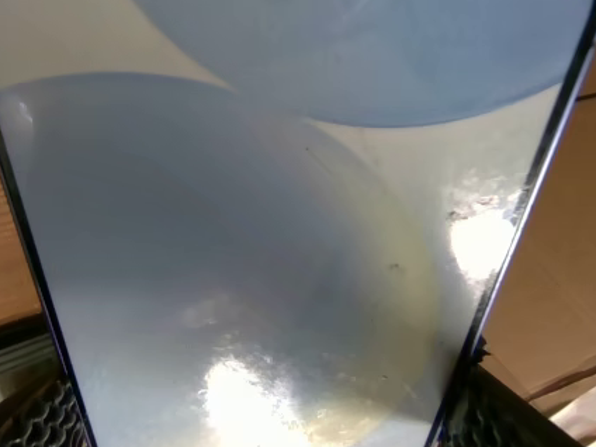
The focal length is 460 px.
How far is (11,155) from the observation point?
0.060m

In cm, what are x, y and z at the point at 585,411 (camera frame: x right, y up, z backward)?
(47.3, -31.1, -81.0)

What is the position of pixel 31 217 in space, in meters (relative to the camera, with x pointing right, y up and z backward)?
(-0.040, 0.001, -0.065)

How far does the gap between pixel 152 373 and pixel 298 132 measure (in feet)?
0.174

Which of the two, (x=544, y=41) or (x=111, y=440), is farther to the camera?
(x=111, y=440)

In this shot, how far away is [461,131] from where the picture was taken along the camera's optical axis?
0.215ft

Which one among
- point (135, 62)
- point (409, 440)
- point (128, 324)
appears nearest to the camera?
point (135, 62)

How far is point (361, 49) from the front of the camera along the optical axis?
58mm

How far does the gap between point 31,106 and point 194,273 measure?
34mm

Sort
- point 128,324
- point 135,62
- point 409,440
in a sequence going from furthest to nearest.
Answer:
point 409,440 > point 128,324 > point 135,62

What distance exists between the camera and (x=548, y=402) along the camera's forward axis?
0.839 meters

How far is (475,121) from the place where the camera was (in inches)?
2.56

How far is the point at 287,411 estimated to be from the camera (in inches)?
3.64

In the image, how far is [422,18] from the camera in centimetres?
5.8

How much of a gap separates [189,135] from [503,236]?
0.051 m

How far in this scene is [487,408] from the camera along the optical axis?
0.088 meters

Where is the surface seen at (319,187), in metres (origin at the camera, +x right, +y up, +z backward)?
(0.003, 0.005, -0.067)

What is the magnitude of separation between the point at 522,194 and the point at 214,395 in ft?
0.212

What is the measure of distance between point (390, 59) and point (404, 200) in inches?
0.81

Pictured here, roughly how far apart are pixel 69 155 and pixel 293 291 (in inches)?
1.60

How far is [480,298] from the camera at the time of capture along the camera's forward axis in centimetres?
8.1

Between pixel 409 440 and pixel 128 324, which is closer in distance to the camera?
pixel 128 324
